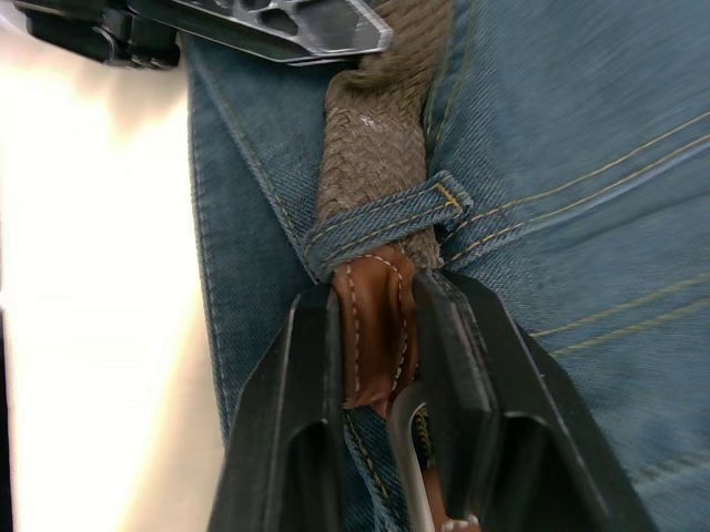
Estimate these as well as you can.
The camera sees the braided belt at (x=372, y=155) at a depth of 10.9 cm.
In this photo, of pixel (x=693, y=360) and pixel (x=263, y=201), the more distant one is pixel (x=263, y=201).
The z-distance from the camera to pixel (x=599, y=317) is 10.3 cm.
Measured in 3D, the distance from the braided belt at (x=372, y=155) to pixel (x=693, y=360) is 8.9 cm.
Relative to the camera, pixel (x=415, y=81) sits at a depth of 12.0 cm.
In the comparison between pixel (x=430, y=508) and pixel (x=159, y=172), the closer to the camera is pixel (x=430, y=508).
